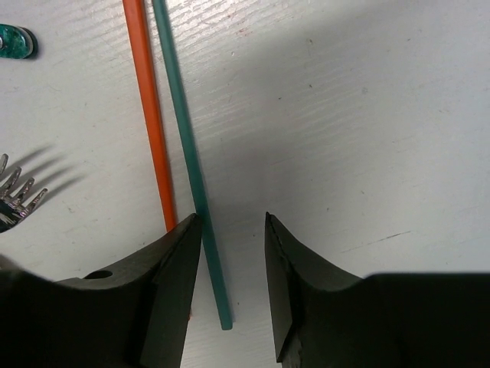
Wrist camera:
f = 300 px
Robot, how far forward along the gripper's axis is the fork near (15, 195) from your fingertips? That'd be 0.9 centimeters.
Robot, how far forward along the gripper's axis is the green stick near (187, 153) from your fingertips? That'd be 2.1 centimeters.
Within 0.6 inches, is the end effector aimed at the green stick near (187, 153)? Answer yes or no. no
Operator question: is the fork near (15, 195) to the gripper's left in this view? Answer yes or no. yes
